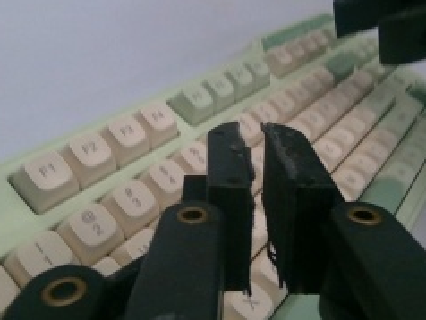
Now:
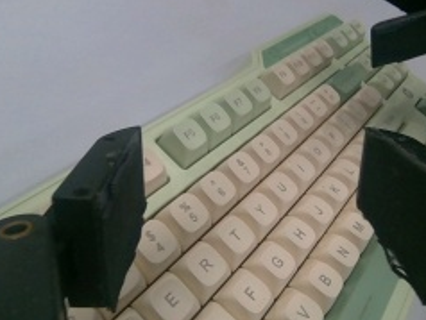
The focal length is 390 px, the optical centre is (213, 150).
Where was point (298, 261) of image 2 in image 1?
hidden
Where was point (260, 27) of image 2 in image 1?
[260, 26]
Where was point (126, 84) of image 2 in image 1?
[138, 68]
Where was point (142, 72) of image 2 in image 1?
[152, 58]
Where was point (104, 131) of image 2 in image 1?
[119, 104]
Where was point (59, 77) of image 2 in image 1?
[78, 60]
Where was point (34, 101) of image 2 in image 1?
[56, 77]
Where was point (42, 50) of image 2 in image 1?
[62, 38]
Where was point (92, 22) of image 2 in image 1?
[106, 16]
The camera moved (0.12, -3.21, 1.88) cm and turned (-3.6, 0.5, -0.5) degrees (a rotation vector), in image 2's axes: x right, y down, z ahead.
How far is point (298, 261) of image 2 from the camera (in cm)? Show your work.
In image 1: hidden, so can't triangulate
Depth by eye ≈ 16.0 cm
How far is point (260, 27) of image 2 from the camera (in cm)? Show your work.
In image 1: (260, 26)
Lens distortion: small
With the camera's turn undone = (260, 26) rotated by (3.6, -0.5, 0.5) degrees = (259, -1)
Disparity in y = -1 − 27 = -28 px
Pixels from centre = -1 − 150 = -151 px
Depth = (focal length × move down − pixels from centre × move ahead) ÷ disparity = (390 × (-3.21) − (-151) × 1.88) ÷ (-28) = (-1251.9 − (-283.88)) ÷ (-28) = -968.02 ÷ (-28) = 34.6 cm
